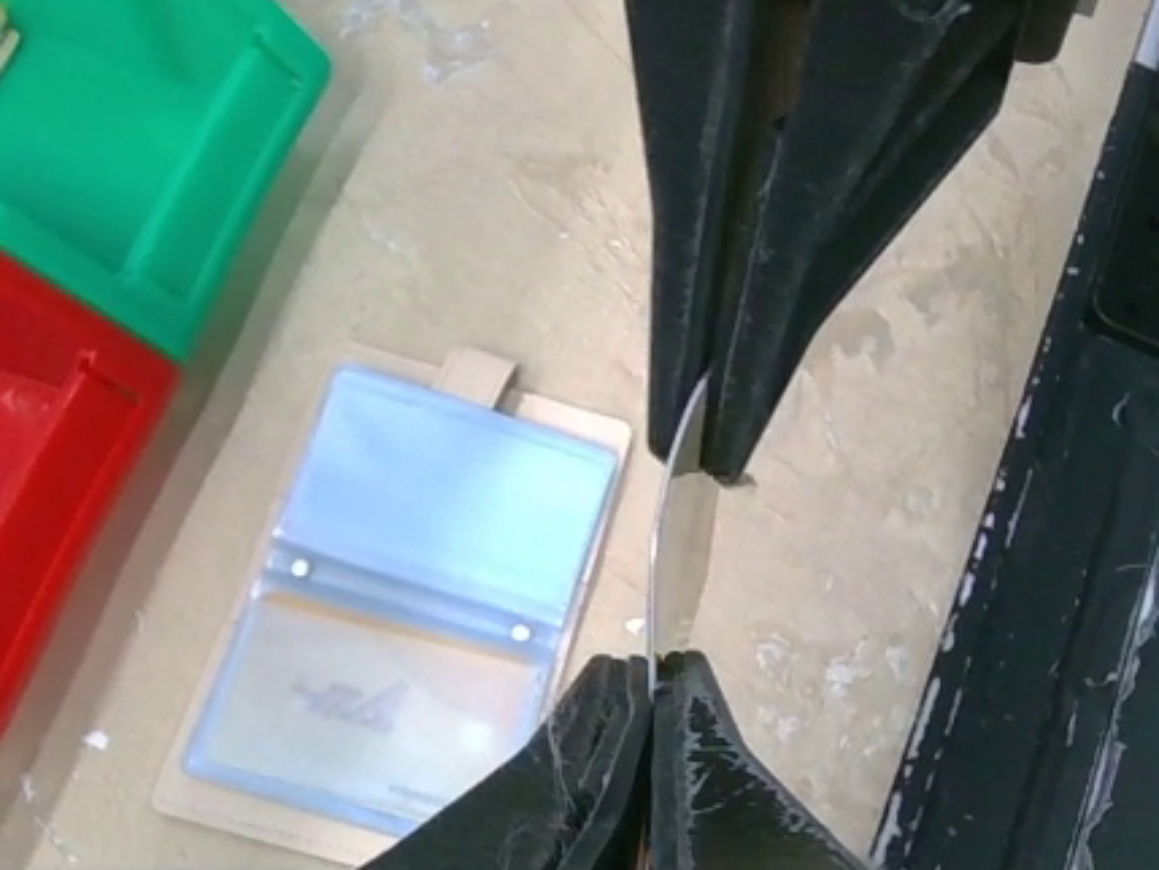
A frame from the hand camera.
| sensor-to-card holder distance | 35.8 cm. |
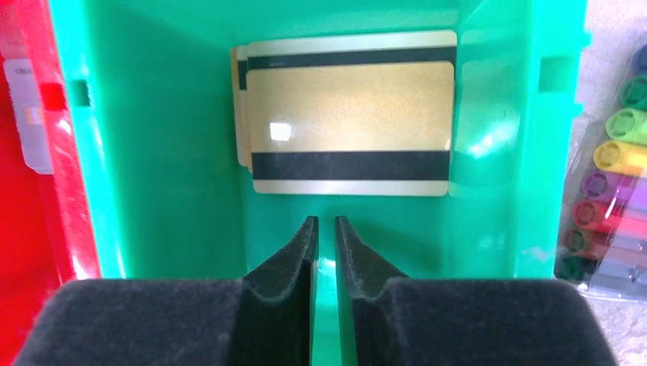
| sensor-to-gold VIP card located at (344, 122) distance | 13.7 cm. |
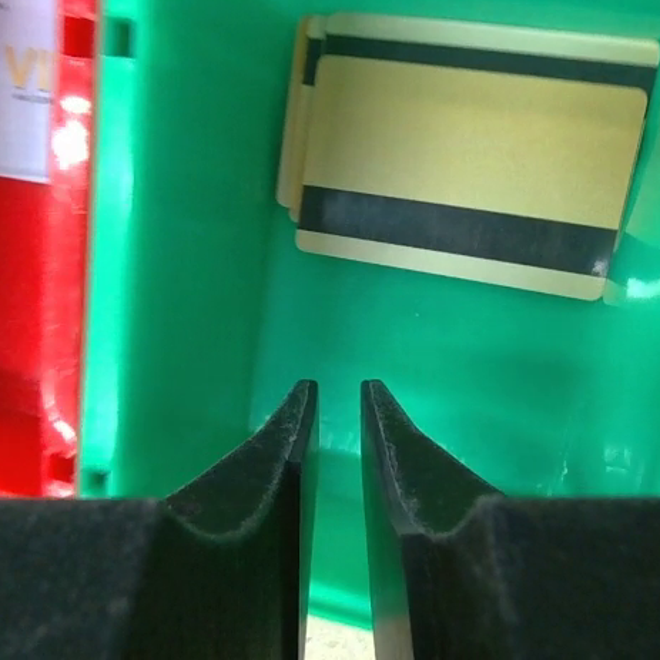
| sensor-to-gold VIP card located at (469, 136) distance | 16.5 cm. |
